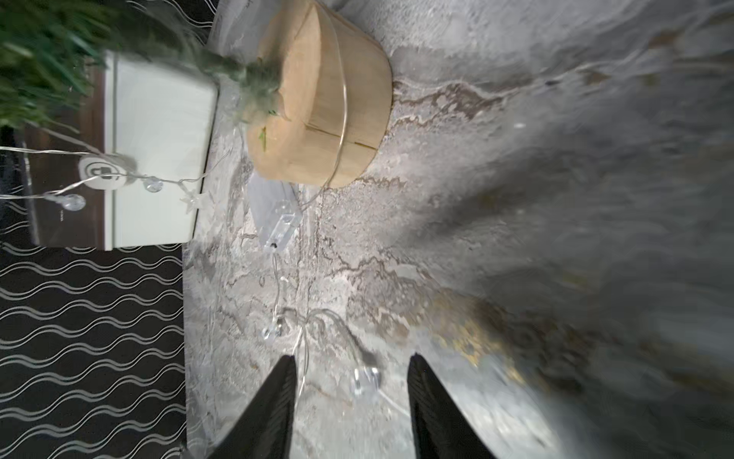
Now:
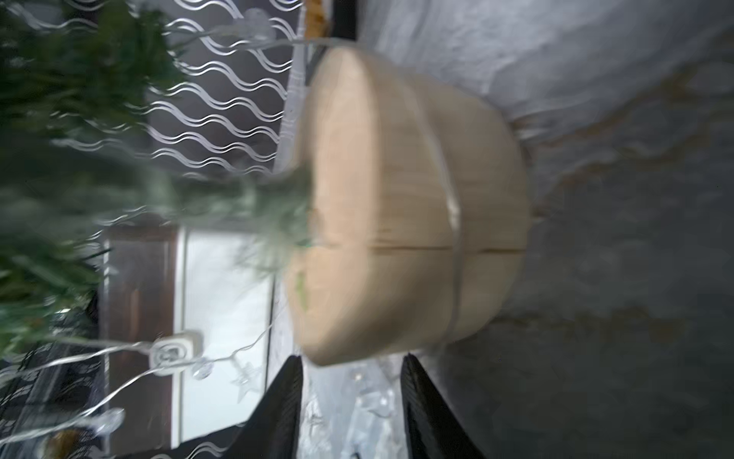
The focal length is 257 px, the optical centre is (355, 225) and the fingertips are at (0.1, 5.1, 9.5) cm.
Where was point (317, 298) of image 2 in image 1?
[272, 145]
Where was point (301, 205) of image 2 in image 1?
[271, 88]
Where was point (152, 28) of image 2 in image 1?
out of view
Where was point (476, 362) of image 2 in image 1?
[345, 196]
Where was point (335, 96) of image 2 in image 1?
[303, 31]
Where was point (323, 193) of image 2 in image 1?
[285, 86]
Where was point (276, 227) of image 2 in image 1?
[254, 97]
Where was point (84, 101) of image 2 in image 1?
out of view
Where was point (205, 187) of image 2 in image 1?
[217, 59]
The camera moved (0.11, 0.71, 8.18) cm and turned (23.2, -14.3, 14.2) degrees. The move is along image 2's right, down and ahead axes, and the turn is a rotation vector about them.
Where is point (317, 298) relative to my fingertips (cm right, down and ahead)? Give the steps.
In image 1: (272, 145)
Lens distortion: small, but non-square pixels can throw off triangulation
Depth ≈ 8.0 cm
Right of the camera ≈ -1.2 cm
Down from the camera ≈ 2.1 cm
Offset = (right, down, depth) - fingertips = (-1.2, 2.1, 8.0) - (0.1, 5.1, 9.5) = (-1.3, -3.0, -1.5) cm
If I closed now, would that point be between the fingertips? no
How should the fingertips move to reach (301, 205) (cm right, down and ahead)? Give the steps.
In image 1: (271, 88)
Lens distortion: small
Without the rotation = (271, 88) rotated by (-23.2, 14.3, -14.2) degrees = (329, 219)
Shift in x = 329 - 301 = 28 px
Pixels from centre = 329 - 355 = -26 px
Depth = (focal length * move right - pixels from centre * move ahead) / shift = (257 * 0.11 - (-26) * 8.18) / 28 = (28.27 - (-212.68)) / 28 = 240.95 / 28 = 8.6 cm
Right of the camera = (x - centre x) * depth / focal length = (301 - 355) * 8.6 / 257 = -1.8 cm
Down from the camera = (y - centre y) * depth / focal length = (205 - 225) * 8.6 / 257 = -0.7 cm
Offset = (right, down, depth) - fingertips = (-1.8, -0.7, 8.6) - (0.1, 5.1, 9.5) = (-1.9, -5.8, -0.9) cm
If I closed now, would that point be between the fingertips? no
